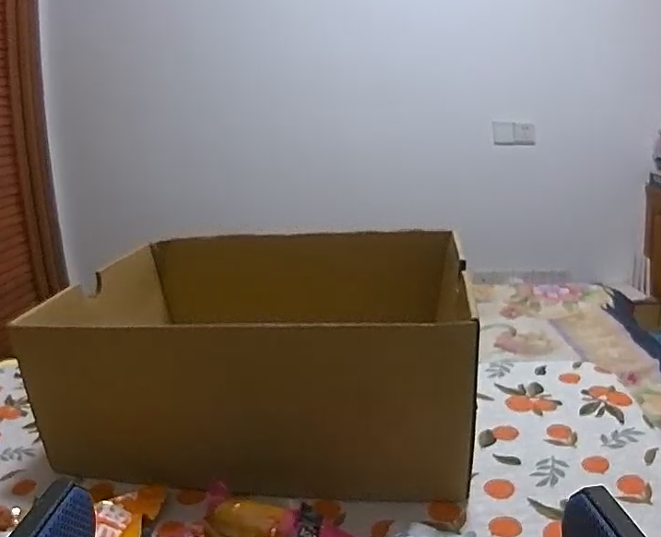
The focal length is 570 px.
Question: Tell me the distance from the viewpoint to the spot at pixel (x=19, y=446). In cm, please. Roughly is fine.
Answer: 41 cm

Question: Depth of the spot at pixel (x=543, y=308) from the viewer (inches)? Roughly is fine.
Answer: 54 in

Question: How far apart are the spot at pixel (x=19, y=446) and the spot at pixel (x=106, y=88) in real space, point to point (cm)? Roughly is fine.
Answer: 208 cm

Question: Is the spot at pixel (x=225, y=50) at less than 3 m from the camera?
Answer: Yes

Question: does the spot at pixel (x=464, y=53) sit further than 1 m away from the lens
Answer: Yes

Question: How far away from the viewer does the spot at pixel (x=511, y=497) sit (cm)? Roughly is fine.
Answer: 32 cm

